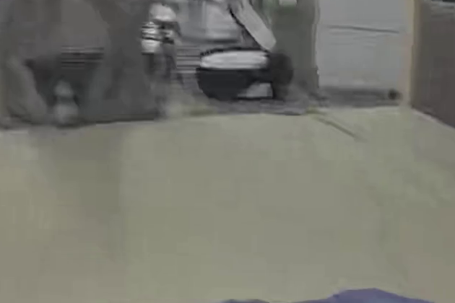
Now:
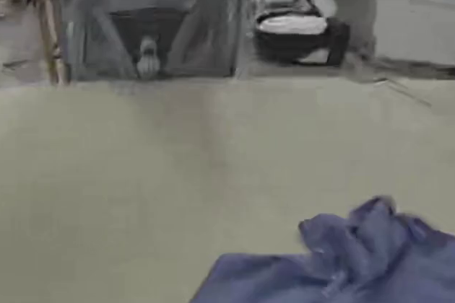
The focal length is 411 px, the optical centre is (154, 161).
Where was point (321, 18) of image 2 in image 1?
[261, 52]
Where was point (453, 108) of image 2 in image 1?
[383, 135]
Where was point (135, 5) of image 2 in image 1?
[48, 50]
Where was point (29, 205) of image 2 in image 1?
out of view
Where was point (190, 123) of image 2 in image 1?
[98, 170]
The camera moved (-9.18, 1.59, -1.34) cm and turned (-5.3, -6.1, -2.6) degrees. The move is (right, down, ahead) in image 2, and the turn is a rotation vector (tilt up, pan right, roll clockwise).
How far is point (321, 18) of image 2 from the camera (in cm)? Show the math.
In image 1: (261, 52)
Lens distortion: too large to triangulate
Depth by eye ≈ 278.4 cm
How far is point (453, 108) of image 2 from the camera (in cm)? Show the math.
In image 1: (383, 135)
Lens distortion: too large to triangulate
Depth by eye ≈ 86.3 cm
